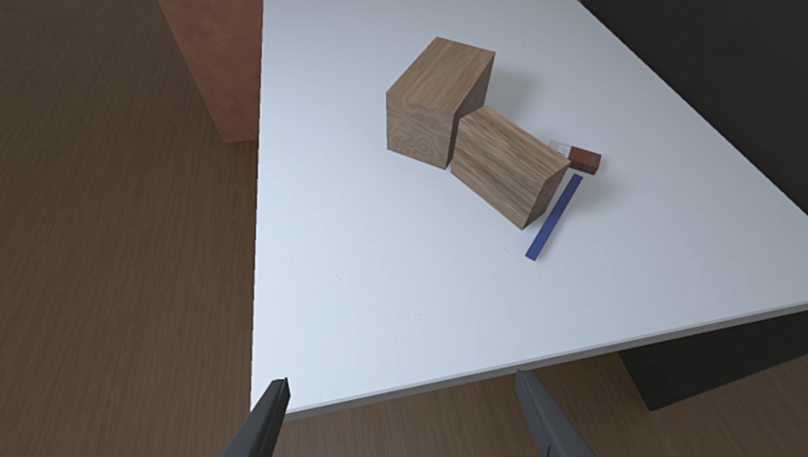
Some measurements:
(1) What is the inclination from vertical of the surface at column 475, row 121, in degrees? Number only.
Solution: 90
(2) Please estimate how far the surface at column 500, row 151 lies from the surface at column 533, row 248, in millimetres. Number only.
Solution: 95
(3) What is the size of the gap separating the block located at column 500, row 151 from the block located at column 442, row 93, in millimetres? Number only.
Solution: 7
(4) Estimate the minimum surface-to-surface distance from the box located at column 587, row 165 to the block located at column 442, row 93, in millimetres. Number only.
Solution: 94
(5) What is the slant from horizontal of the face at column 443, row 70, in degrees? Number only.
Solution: 0
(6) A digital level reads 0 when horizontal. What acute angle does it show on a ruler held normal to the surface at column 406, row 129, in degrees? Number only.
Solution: 0
